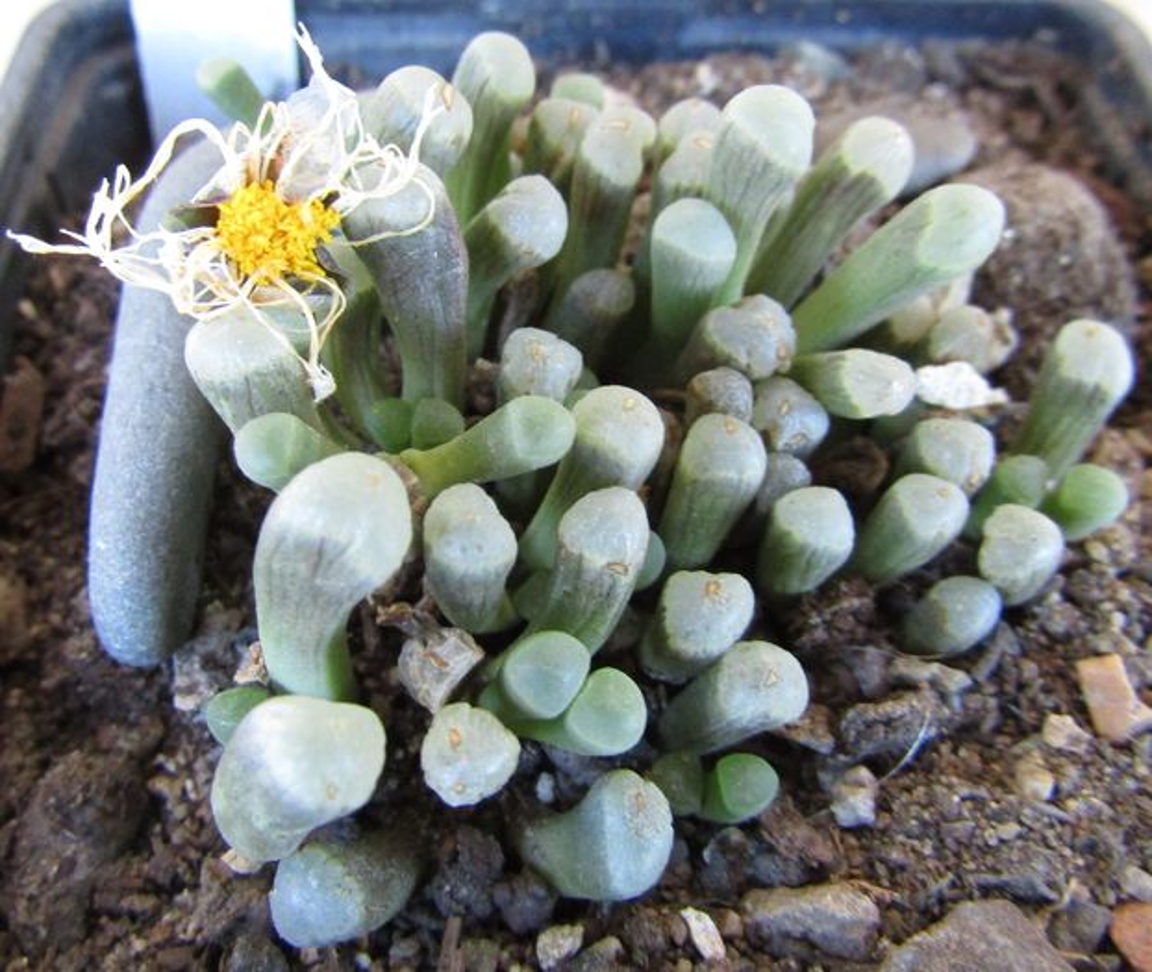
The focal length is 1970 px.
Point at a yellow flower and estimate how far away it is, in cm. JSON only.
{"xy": [260, 211], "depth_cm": 13.2}
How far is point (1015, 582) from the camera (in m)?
0.149
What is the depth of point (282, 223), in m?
0.132
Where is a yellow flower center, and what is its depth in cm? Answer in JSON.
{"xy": [273, 234], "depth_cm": 13.2}
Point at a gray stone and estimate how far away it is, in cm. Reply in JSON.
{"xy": [152, 465], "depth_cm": 15.3}
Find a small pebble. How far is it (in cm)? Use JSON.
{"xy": [978, 943], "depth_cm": 13.7}
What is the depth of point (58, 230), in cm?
18.5
